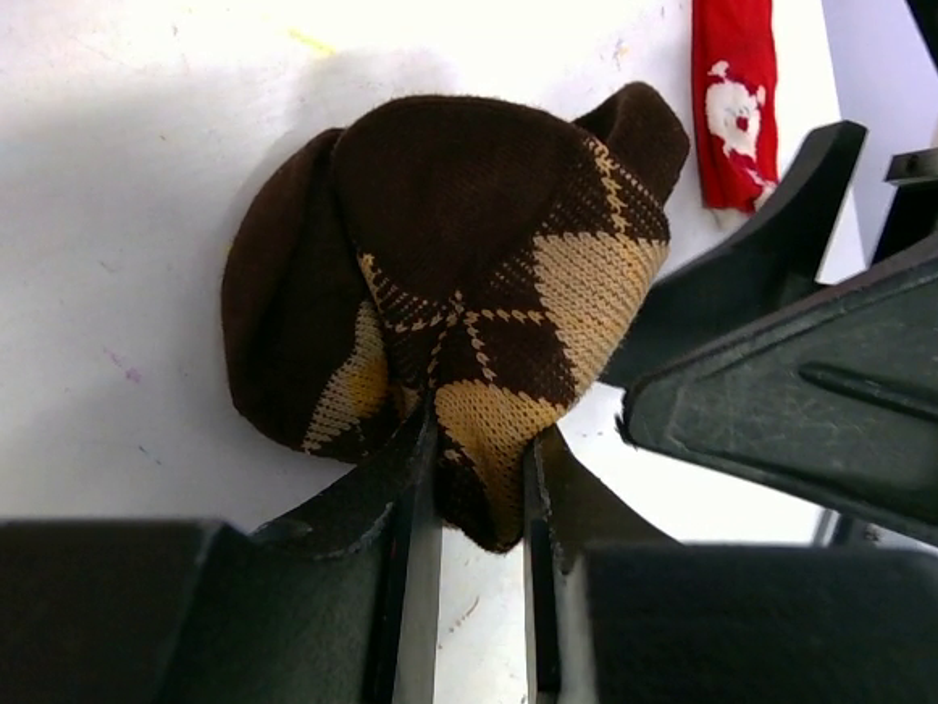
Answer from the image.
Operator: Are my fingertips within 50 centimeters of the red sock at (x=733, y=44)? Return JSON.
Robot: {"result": true}
